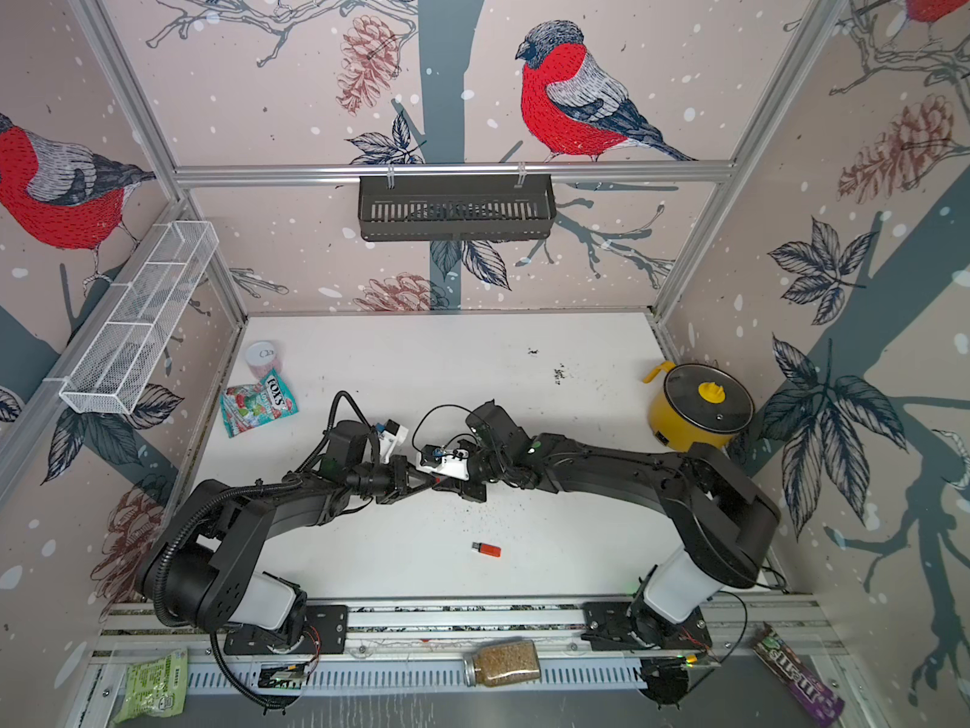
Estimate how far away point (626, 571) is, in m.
0.82
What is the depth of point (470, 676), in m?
0.67
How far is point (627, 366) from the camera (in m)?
1.12
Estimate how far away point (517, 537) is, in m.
0.85
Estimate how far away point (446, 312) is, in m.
1.27
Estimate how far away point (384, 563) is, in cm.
82.1
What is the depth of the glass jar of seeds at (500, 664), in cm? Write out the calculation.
Real size ≈ 11.9 cm
Endpoints: (462, 670), (538, 657)
Apparent size = √((538 - 462)² + (670 - 657)²) = 77 px
Focal length ≈ 440 px
Distance from the camera = focal length × real size / apparent size = 440 × 11.9 / 77 = 68.0 cm
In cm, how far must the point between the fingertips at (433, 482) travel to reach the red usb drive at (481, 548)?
15.1
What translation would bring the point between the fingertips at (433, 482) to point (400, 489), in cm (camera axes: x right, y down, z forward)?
-5.8, -1.3, -8.7
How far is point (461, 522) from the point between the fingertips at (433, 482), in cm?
10.6
